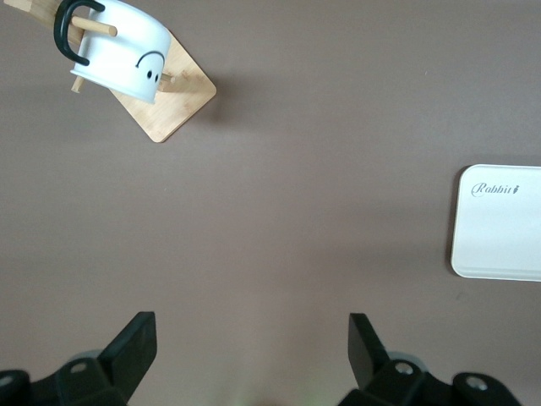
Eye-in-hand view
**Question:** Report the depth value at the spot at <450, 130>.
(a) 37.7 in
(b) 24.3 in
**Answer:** (b)

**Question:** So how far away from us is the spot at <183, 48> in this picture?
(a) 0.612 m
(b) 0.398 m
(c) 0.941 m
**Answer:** (a)

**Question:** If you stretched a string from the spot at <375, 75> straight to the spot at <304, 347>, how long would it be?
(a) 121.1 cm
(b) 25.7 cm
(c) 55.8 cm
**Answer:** (c)

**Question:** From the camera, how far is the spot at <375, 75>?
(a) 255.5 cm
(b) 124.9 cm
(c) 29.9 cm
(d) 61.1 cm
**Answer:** (d)

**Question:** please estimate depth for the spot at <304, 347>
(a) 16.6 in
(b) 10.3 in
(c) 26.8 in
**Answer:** (c)

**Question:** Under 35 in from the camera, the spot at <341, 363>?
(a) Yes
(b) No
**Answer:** (a)

